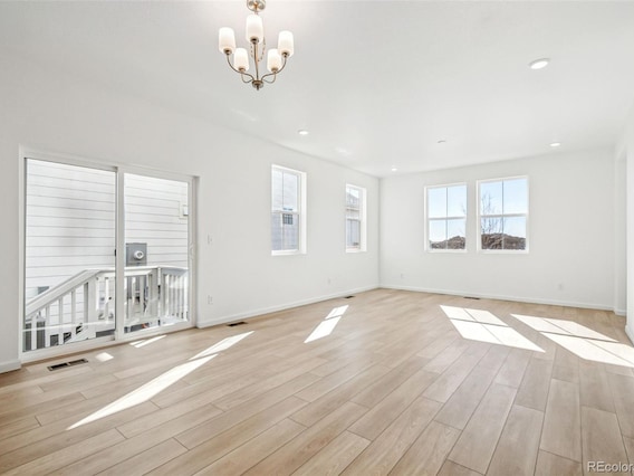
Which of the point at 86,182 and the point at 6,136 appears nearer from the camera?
the point at 6,136

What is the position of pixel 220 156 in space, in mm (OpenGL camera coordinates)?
(-1350, 1123, -4549)

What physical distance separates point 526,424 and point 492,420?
0.63 ft

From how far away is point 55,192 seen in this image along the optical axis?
3205mm

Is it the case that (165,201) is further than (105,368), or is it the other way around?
(165,201)

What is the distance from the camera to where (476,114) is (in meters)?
4.21

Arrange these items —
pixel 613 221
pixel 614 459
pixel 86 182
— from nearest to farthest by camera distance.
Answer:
pixel 614 459, pixel 86 182, pixel 613 221

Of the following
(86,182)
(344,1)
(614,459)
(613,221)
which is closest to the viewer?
(614,459)

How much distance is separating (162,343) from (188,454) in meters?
2.15

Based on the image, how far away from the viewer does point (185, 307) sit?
431 centimetres

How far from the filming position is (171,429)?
1.96 meters

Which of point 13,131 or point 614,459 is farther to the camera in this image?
point 13,131

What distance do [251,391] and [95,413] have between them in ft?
3.39

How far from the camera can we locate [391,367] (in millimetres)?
3024

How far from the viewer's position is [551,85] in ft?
11.4

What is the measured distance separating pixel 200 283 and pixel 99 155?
1.87m

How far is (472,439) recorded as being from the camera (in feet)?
6.33

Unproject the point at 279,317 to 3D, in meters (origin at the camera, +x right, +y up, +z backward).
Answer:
(-0.57, -1.19, -4.90)

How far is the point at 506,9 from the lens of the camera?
2334 millimetres

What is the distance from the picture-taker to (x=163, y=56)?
2829 millimetres

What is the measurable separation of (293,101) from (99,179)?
2292 millimetres

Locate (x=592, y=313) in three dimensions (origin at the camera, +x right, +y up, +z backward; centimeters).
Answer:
(432, -119, -543)

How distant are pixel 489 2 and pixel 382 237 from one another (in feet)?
20.2
